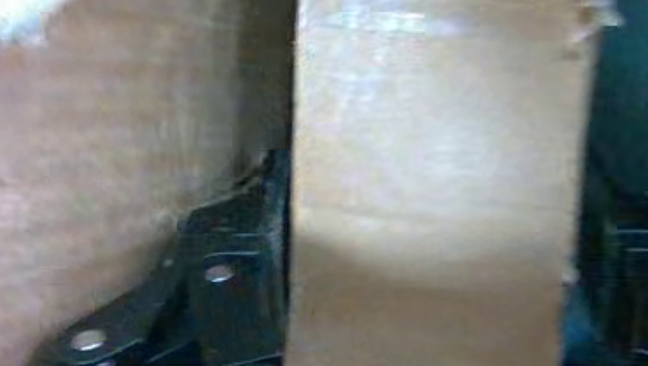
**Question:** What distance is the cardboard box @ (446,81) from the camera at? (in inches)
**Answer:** Somewhere near 4.8 inches.

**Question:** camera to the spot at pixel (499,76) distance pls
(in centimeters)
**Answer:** The camera is 12.1 centimeters from the spot at pixel (499,76).

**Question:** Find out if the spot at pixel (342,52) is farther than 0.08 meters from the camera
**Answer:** Yep

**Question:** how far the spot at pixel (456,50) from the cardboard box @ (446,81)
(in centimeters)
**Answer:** I'd say 0.5 centimeters.

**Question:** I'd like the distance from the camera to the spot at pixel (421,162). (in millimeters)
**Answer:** Maybe 126 millimeters.

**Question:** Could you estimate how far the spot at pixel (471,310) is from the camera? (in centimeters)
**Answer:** It's roughly 13.0 centimeters from the lens.

